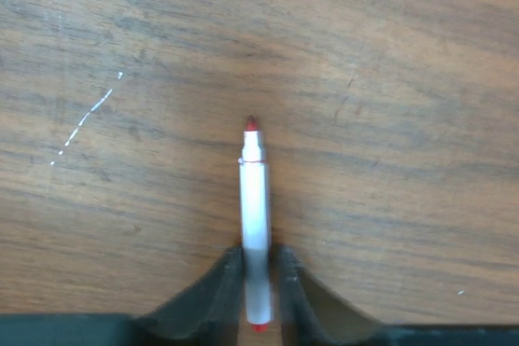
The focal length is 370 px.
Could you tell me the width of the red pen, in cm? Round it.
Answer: 1 cm
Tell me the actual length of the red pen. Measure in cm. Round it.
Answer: 8 cm
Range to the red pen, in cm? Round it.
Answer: 14 cm
